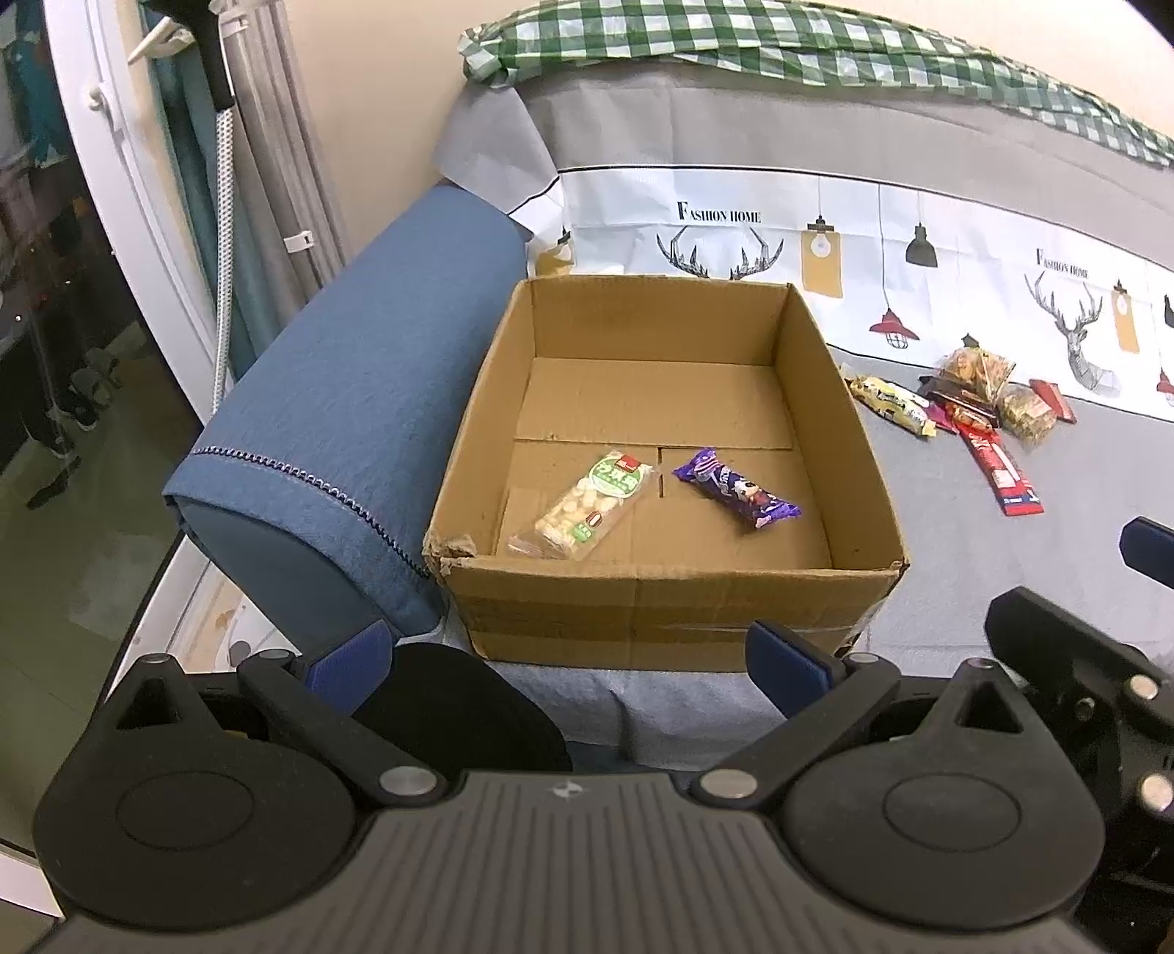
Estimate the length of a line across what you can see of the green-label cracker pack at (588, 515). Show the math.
Real size ≈ 4.4 cm
Edge pixels: (566, 491), (605, 534)
Apparent size = √((605 − 566)² + (534 − 491)²) = 58 px
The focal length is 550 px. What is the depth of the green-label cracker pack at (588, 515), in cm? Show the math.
Depth = focal length × real size / apparent size = 550 × 4.4 / 58 = 41.7 cm
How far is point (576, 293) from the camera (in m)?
0.527
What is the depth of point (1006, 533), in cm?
41.0
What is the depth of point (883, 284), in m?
0.658
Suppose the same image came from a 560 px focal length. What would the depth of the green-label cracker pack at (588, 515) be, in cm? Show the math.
Depth = focal length × real size / apparent size = 560 × 4.4 / 58 = 42.5 cm
